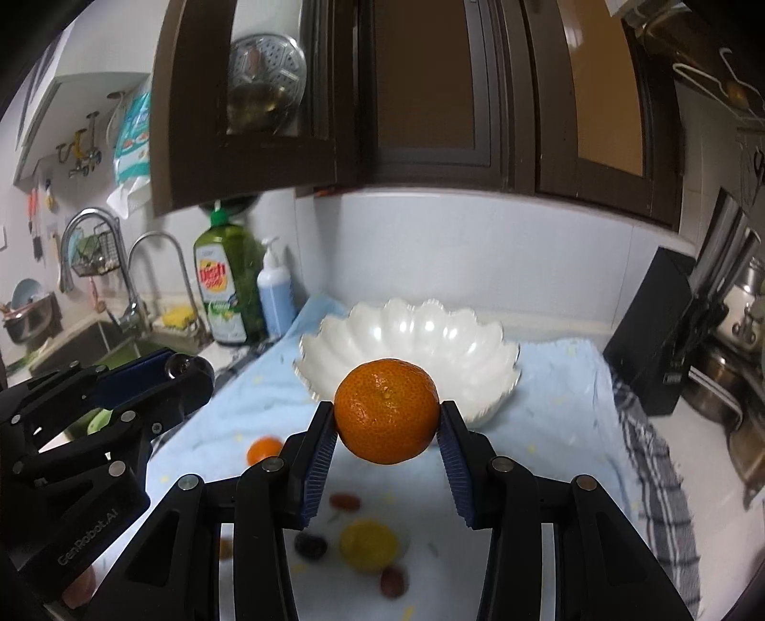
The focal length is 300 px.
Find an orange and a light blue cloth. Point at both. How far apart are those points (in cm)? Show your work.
Orange: pixel (386, 401), depth ≈ 10.4 cm
Light blue cloth: pixel (559, 423), depth ≈ 31.2 cm
Gap across the image ≈ 23.6 cm
Depth gap = 31.2 - 10.4 = 20.8 cm
Straight-line distance = sqrt(gap across the image^2 + depth gap^2) = sqrt(23.6^2 + 20.8^2) = 31.5 cm
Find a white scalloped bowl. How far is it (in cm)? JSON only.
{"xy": [468, 361], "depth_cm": 41.2}
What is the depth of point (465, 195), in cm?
40.5
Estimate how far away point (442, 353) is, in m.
0.446
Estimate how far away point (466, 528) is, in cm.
21.1
